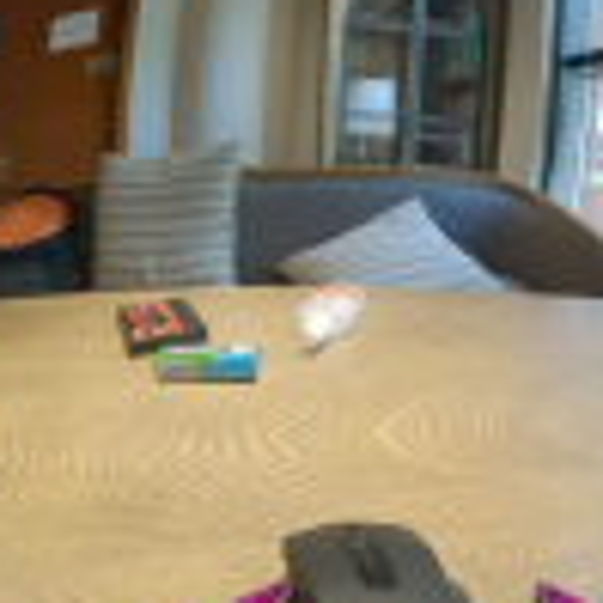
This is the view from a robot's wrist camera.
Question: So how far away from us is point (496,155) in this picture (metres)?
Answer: From the viewpoint of this photo, point (496,155) is 2.45 metres away.

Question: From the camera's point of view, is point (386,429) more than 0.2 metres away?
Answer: Yep.

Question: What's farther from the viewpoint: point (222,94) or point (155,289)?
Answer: When point (222,94) and point (155,289) are compared by camera distance, the farther is point (222,94).

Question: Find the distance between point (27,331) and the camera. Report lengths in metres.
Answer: The distance between the lens and point (27,331) is 0.57 metres.

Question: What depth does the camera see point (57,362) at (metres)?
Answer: The distance between the camera and point (57,362) comes out to 0.47 metres.

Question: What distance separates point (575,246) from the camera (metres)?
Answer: The camera sees point (575,246) at a depth of 1.24 metres.

